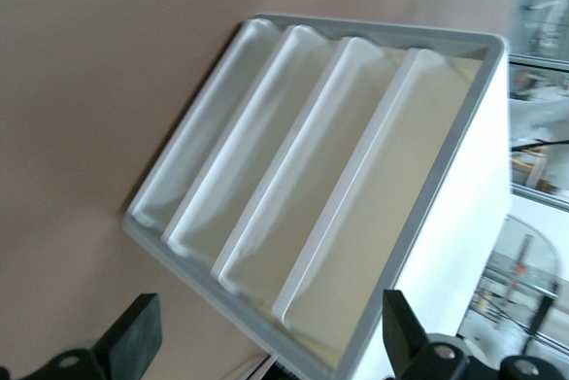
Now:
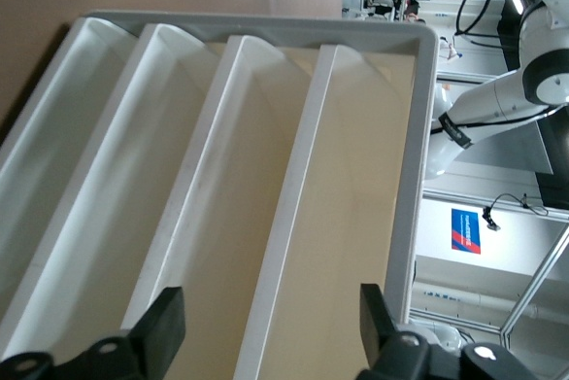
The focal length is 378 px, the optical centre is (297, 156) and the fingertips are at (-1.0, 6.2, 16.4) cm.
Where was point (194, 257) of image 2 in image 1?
[291, 193]
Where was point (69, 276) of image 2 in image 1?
[216, 191]
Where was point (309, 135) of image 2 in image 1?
[381, 118]
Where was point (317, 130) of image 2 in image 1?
[390, 116]
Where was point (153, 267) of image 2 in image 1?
[260, 193]
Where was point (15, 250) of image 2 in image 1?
[190, 170]
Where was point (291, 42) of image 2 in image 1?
[390, 43]
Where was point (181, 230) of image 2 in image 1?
[284, 172]
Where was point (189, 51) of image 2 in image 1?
[316, 45]
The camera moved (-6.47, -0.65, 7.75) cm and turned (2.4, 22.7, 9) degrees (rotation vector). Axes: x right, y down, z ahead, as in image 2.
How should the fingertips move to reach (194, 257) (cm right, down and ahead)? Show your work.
Same point in image 1: (291, 193)
Lens distortion: small
Corrected for the turn = (291, 193) rotated by (-2.4, -22.7, -9) degrees = (140, 226)
Disparity in x = 140 − 194 = -54 px
Pixels from centre = 140 − 297 = -157 px
Depth = (focal length × move right − pixels from centre × move ahead) / disparity = (378 × (-6.47) − (-157) × 7.75) / (-54) = (-2445.66 − (-1216.75)) / (-54) = -1228.91 / (-54) = 22.8 cm
Right of the camera = (x − centre x) × depth / focal length = (194 − 297) × 22.8 / 378 = -6.2 cm
Down from the camera = (y − centre y) × depth / focal length = (257 − 156) × 22.8 / 378 = 6.1 cm
From the fingertips = (right, down, depth) − fingertips = (-6.2, 6.1, 22.8) − (-1.0, 6.2, 16.4) = (-5.2, -0.1, 6.4) cm
Between the fingers? no
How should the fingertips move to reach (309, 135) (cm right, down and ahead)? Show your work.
Same point in image 1: (381, 118)
Lens distortion: small
Corrected for the turn = (381, 118) rotated by (-2.4, -22.7, -9) degrees = (224, 134)
Disparity in x = 224 − 309 = -85 px
Pixels from centre = 224 − 297 = -73 px
Depth = (focal length × move right − pixels from centre × move ahead) / disparity = (378 × (-6.47) − (-73) × 7.75) / (-85) = (-2445.66 − (-565.75)) / (-85) = -1879.91 / (-85) = 22.1 cm
Right of the camera = (x − centre x) × depth / focal length = (309 − 297) × 22.1 / 378 = 0.7 cm
Down from the camera = (y − centre y) × depth / focal length = (135 − 156) × 22.1 / 378 = -1.2 cm
From the fingertips = (right, down, depth) − fingertips = (0.7, -1.2, 22.1) − (-1.0, 6.2, 16.4) = (1.7, -7.4, 5.7) cm
Between the fingers? no
